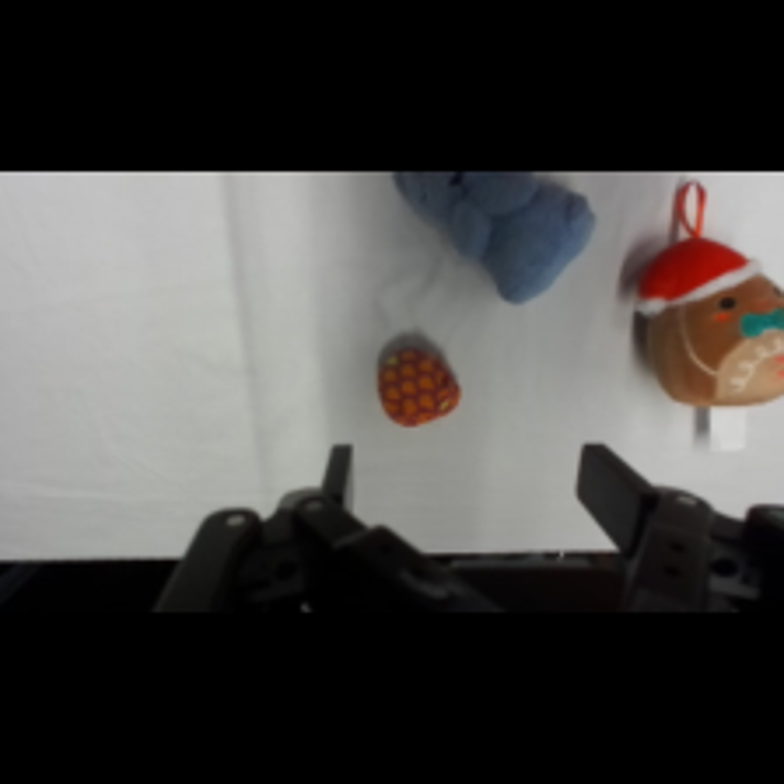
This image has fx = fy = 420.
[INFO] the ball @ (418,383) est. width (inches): 2.5
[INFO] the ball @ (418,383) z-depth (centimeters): 34.0
